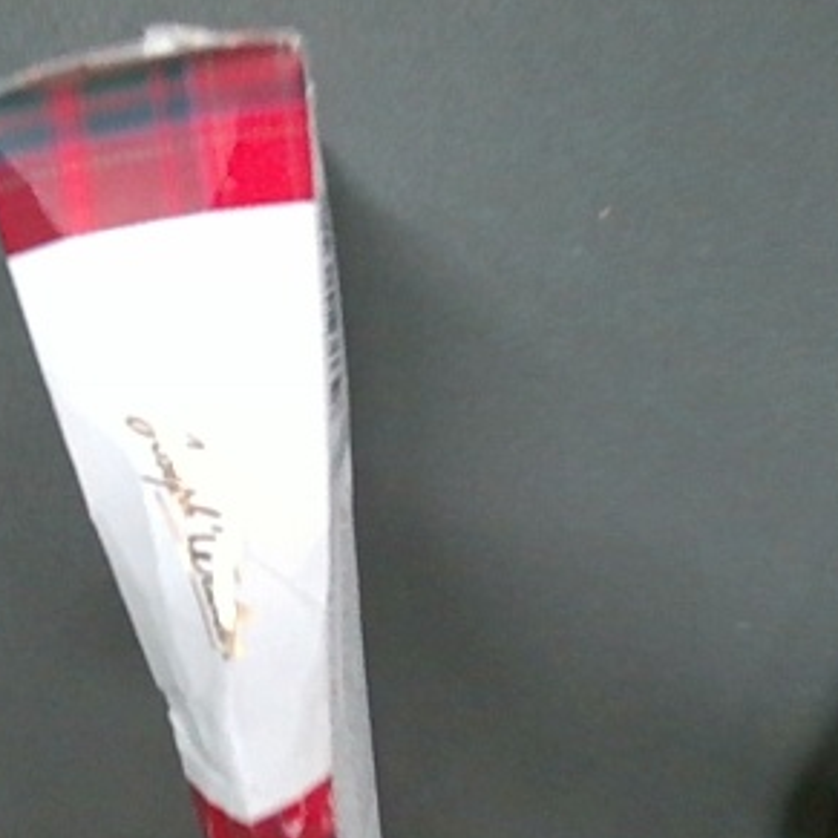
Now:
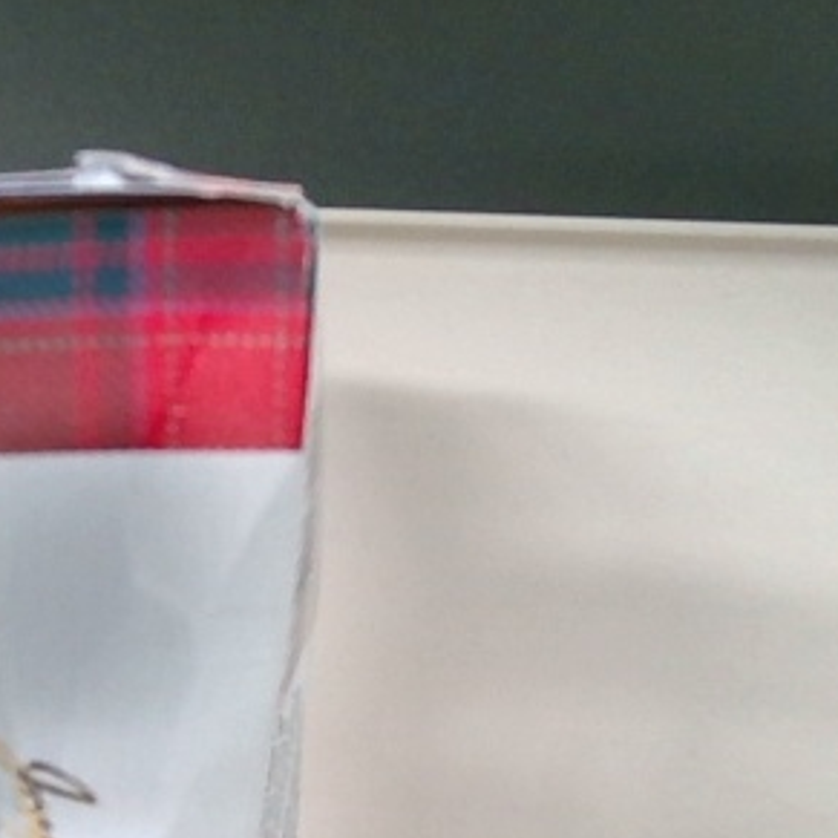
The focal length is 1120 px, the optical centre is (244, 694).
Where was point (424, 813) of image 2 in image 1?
out of view
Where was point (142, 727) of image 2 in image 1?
moved
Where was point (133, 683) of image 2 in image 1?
moved
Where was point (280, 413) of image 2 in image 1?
moved
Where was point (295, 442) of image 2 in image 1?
moved
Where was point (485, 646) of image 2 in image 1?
out of view
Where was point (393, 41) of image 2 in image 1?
out of view
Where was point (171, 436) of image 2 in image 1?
moved
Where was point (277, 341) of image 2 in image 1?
moved
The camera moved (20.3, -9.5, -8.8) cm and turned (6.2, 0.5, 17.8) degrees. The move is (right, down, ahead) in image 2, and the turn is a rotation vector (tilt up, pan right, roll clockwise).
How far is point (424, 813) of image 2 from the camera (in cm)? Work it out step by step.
Same point in image 1: out of view, so can't triangulate
Estimated depth ≈ 31.7 cm
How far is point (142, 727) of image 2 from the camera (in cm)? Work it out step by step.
Same point in image 1: it moved, so can't triangulate
Estimated depth ≈ 9.6 cm
